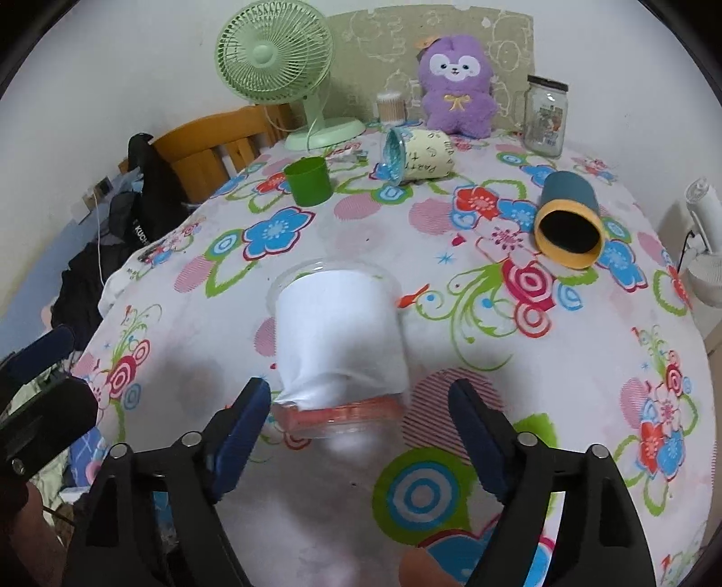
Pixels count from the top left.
1. I need to know which is nearer the camera, point (410, 185) or point (202, 289). Tell me briefly.
That's point (202, 289).
2. depth from camera for point (515, 295)
(Unit: inches) Tell me briefly.
About 7.3 in.
3. Which has the larger depth value, point (572, 426) or point (488, 92)? Tell me briefly.
Point (488, 92) sits farther back.
